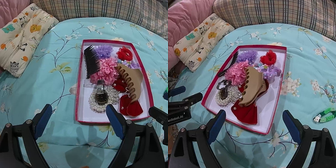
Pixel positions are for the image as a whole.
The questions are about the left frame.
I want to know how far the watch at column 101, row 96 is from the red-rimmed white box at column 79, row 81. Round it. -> 7 centimetres
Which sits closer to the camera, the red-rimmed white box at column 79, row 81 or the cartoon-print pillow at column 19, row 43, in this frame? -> the red-rimmed white box
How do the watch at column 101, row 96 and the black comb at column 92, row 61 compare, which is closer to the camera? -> the watch
